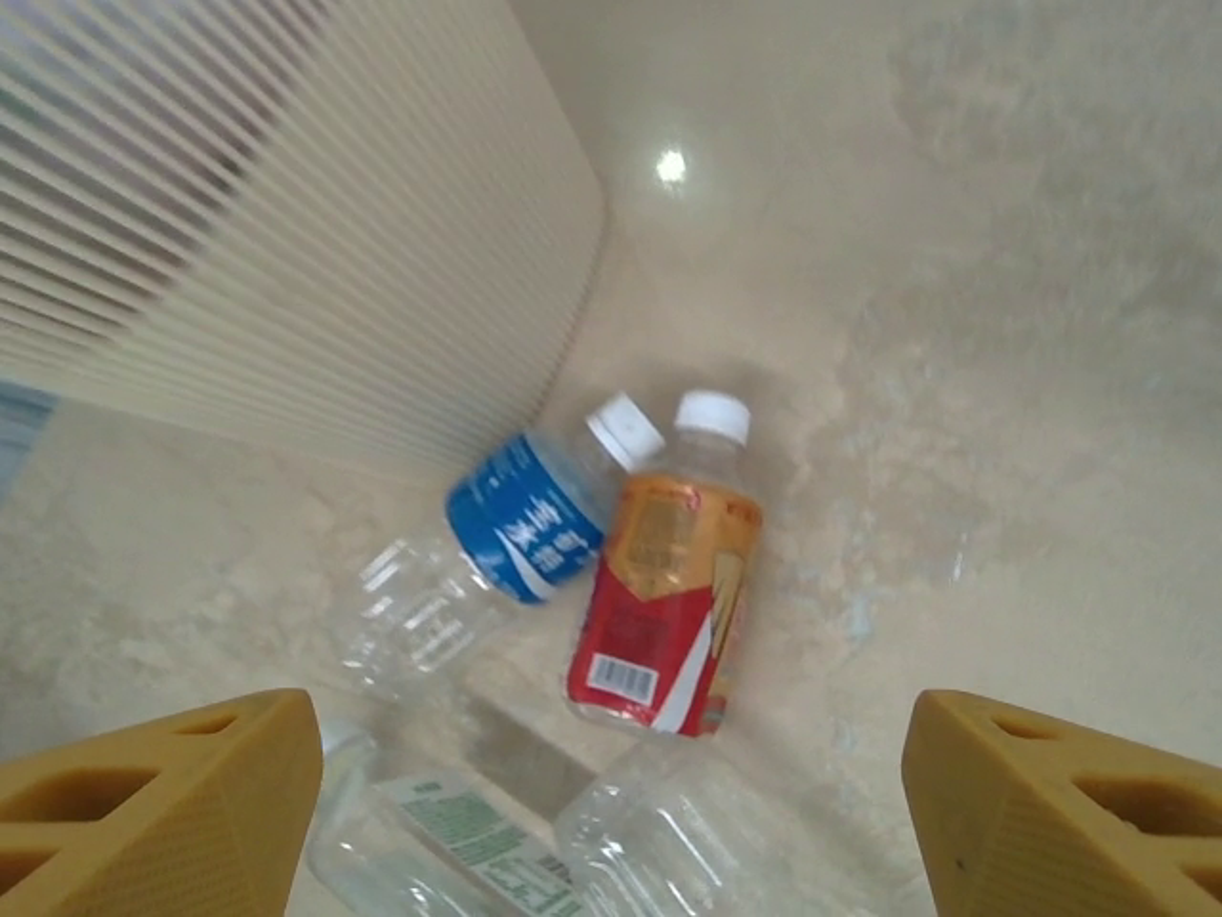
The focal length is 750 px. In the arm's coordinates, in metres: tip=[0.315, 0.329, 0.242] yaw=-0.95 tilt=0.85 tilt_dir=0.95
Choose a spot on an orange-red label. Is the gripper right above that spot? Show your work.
Orange-red label: at (659, 629)
Going straight down, the gripper lands at: (818, 714)
Error right in the image ≈ -0.046 m
Error up in the image ≈ 0.029 m
Image right, in the arm's axes = (cos(yaw), sin(yaw)) = (cos(-0.95), sin(-0.95)) = (0.582, -0.813)
Image up, in the arm's axes = (-sin(yaw), cos(yaw)) = (0.813, 0.582)
Move = error right · image right + error up · image up = -0.046 · (0.582, -0.813) + 0.029 · (0.813, 0.582) = (-0.003, 0.054) m
New position = tip + move = (0.315, 0.329) + (-0.003, 0.054) = (0.312, 0.383) m
Distance to move = √((-0.003)² + 0.054²) = 0.054 m
Lined up (within 0.02 m)? 0.054 ≥ 0.02, so no
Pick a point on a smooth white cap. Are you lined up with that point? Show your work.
Smooth white cap: at (711, 411)
Going straight down, the gripper lands at: (818, 714)
Error right in the image ≈ -0.028 m
Error up in the image ≈ 0.115 m
Image right, in the arm's axes = (cos(yaw), sin(yaw)) = (cos(-0.95), sin(-0.95)) = (0.582, -0.813)
Image up, in the arm's axes = (-sin(yaw), cos(yaw)) = (0.813, 0.582)
Move = error right · image right + error up · image up = -0.028 · (0.582, -0.813) + 0.115 · (0.813, 0.582) = (0.077, 0.090) m
New position = tip + move = (0.315, 0.329) + (0.077, 0.090) = (0.392, 0.419) m
Distance to move = √(0.077² + 0.090²) = 0.118 m
Lined up (within 0.02 m)? 0.118 ≥ 0.02, so no
